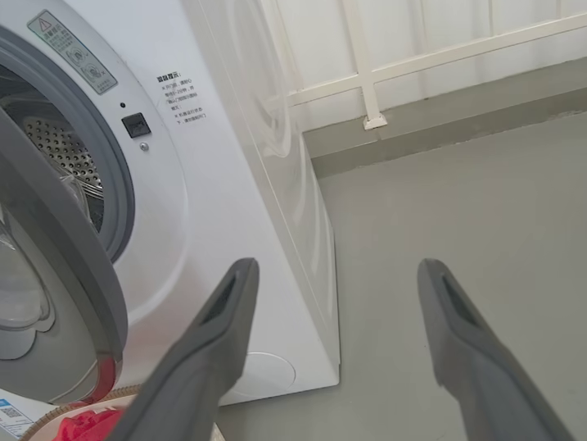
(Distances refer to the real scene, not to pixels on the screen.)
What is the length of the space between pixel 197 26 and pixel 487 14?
94.7 centimetres

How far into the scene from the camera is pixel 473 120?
3.268 ft

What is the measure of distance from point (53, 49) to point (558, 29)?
114.6cm

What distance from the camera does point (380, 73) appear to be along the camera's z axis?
1.027 metres

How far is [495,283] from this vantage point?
0.630 meters

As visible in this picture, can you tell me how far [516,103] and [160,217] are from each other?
94.5cm

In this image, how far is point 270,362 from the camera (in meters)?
0.535

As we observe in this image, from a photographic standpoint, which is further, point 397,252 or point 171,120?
point 397,252

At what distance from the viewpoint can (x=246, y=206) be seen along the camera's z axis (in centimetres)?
41.2

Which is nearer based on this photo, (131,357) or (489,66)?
(131,357)

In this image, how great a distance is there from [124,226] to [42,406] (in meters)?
0.361

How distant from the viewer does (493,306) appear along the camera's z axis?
0.597 meters

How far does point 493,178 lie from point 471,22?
0.444m

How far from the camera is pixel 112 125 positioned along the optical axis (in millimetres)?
395

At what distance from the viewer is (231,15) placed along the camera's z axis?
17.47 inches

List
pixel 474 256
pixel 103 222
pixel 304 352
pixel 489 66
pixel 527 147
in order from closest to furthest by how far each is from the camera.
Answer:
pixel 103 222 → pixel 304 352 → pixel 474 256 → pixel 527 147 → pixel 489 66

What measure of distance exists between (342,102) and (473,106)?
36.0 cm

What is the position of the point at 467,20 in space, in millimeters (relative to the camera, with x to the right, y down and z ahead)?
(457, -527, 986)

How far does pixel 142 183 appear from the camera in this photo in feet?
1.396

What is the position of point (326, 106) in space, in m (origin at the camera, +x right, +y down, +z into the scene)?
(0.098, -0.327, 1.135)

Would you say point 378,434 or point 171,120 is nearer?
point 171,120

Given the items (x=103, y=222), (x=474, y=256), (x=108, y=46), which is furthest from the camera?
(x=474, y=256)

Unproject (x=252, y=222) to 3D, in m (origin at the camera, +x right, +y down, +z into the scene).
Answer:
(-0.041, 0.002, 0.422)
